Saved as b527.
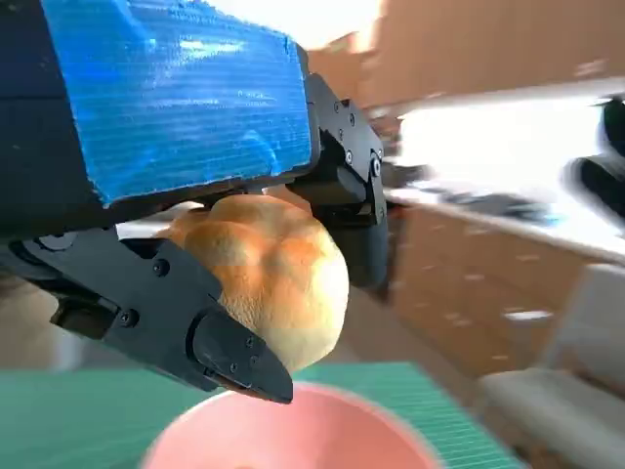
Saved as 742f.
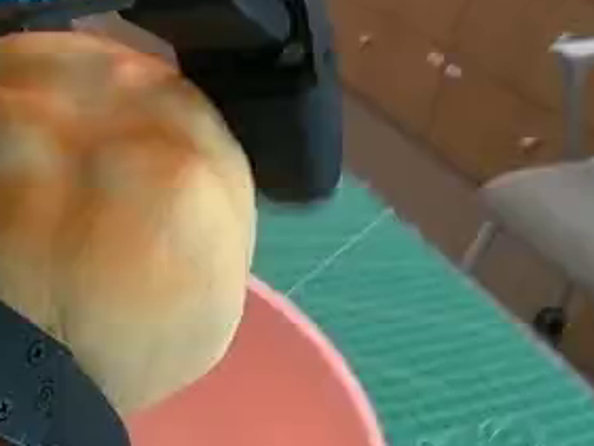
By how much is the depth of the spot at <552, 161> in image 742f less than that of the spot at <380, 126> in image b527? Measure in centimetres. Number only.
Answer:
174
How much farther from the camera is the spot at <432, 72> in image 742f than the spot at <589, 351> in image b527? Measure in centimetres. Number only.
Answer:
95
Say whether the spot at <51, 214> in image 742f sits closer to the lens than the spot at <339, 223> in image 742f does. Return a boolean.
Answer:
True
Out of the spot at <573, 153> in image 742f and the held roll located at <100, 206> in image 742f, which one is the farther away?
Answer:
spot at <573, 153> in image 742f
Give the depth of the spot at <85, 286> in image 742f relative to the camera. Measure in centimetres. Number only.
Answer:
11
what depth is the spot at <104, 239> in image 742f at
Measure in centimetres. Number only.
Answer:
11
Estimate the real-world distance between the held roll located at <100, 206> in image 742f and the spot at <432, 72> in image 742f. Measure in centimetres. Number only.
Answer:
221
